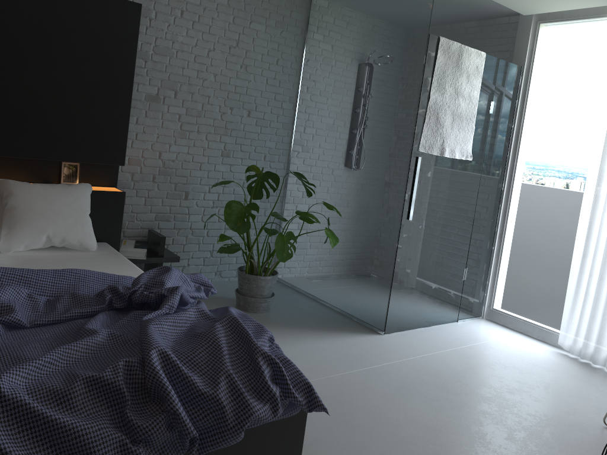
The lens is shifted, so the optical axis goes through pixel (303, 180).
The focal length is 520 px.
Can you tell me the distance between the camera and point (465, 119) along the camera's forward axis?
387 centimetres

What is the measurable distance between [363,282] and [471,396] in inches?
46.5

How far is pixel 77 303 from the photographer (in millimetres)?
2016

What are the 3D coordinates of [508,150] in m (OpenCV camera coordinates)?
(1.68, -0.25, 4.28)

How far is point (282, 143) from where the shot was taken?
182 inches

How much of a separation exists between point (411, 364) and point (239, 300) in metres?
1.29

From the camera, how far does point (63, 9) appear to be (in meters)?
3.26

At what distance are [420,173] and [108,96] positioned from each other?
7.19 ft

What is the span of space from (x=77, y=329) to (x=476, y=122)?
3.17 metres

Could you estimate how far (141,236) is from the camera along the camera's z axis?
3974 mm

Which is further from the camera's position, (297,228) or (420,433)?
(297,228)

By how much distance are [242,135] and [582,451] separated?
312 centimetres

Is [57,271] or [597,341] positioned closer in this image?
[57,271]

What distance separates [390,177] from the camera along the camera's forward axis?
3.72 meters

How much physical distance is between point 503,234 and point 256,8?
9.01 feet

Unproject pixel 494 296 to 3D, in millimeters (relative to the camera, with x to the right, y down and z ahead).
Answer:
(1587, 961, 4348)

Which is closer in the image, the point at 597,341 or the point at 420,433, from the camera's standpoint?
the point at 420,433

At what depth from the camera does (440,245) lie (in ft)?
12.8

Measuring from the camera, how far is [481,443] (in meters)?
2.42

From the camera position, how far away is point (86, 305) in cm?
201

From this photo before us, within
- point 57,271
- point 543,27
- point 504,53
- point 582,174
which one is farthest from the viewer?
point 504,53

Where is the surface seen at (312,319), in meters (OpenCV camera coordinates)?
(0.06, 1.01, 3.80)

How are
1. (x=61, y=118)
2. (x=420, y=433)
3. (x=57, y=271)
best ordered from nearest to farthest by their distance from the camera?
(x=57, y=271) → (x=420, y=433) → (x=61, y=118)
